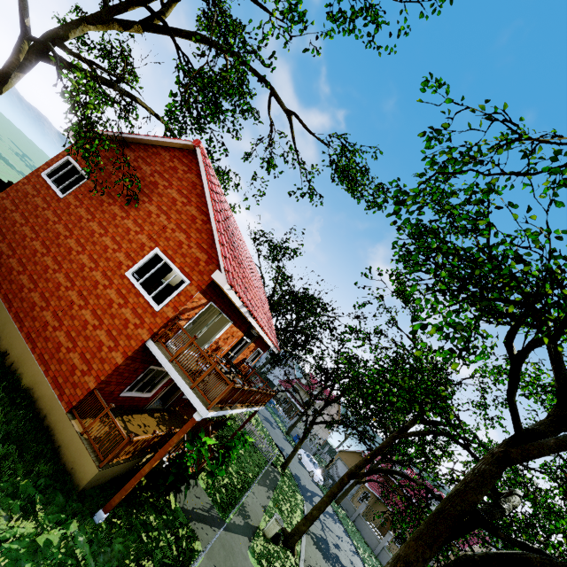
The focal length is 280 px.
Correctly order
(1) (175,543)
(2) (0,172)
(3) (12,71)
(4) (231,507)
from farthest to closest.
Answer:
(2) (0,172) > (4) (231,507) > (3) (12,71) > (1) (175,543)

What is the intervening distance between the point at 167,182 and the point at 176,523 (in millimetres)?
12290

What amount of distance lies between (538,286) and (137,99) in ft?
54.6

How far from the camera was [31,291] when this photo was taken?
9984 mm

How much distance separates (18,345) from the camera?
9242mm

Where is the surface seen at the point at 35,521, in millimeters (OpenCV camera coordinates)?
(-5360, 5149, 6137)

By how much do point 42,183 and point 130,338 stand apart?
858 cm

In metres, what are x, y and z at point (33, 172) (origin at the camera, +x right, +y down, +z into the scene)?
(-10.88, -4.83, 12.32)

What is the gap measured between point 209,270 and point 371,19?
9.03m

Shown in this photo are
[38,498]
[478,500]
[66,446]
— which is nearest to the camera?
[478,500]

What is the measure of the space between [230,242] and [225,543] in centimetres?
1178

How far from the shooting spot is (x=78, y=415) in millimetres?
8258

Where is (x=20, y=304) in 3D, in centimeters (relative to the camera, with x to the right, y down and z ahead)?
(-910, 72, 982)

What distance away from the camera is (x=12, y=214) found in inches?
452

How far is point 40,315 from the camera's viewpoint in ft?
31.4

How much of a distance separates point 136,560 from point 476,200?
11.5 meters

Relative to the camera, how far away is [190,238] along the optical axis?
10141 millimetres

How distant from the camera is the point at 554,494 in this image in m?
12.8

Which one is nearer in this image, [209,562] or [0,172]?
[209,562]

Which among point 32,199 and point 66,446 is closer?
point 66,446

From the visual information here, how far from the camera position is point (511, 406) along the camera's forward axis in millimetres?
5656

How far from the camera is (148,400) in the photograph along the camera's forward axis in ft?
38.5

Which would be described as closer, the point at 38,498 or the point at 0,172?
the point at 38,498
